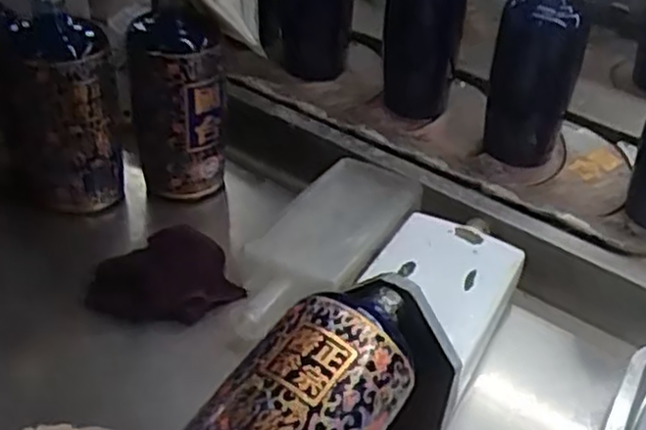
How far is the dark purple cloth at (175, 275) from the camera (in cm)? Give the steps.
Edge pixels: (88, 308), (215, 241)
Actual size ≈ 11.4 cm
Size in pixels = √((215 - 88)² + (308 - 241)²) = 144 px
Focal length ≈ 740 px
Distance = focal length · actual size / size in pixels = 740 · 11.4 / 144 = 58.6 cm
